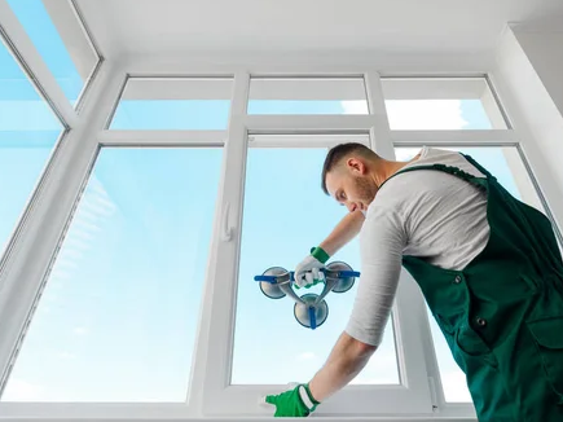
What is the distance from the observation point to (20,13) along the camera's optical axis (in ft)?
4.99

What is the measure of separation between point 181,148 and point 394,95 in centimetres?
126

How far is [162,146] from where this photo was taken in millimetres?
1866

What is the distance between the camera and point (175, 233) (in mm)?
1580

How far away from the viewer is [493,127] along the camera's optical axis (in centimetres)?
198

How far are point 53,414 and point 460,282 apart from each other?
128cm

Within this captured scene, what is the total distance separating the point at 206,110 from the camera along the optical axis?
2.02 metres

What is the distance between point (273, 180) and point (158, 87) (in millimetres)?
1031

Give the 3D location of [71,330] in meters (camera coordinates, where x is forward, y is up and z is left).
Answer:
(1.33, -0.44, 0.78)

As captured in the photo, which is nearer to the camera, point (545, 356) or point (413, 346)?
point (545, 356)

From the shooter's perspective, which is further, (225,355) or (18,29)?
(18,29)

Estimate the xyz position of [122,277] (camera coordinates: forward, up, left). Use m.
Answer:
(1.47, -0.27, 0.65)

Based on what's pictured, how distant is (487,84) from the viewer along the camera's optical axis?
215 cm

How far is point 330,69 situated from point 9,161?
1709mm

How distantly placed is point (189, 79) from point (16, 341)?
1616mm

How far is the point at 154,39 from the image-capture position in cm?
218

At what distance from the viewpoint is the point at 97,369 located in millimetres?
1255

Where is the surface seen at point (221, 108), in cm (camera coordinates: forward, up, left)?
(203, 57, 33)

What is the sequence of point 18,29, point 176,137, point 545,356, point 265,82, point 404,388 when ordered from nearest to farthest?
1. point 545,356
2. point 404,388
3. point 18,29
4. point 176,137
5. point 265,82

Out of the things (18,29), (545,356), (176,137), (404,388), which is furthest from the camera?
(176,137)

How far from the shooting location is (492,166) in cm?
181

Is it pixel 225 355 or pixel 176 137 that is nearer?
pixel 225 355

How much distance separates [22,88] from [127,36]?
839 millimetres
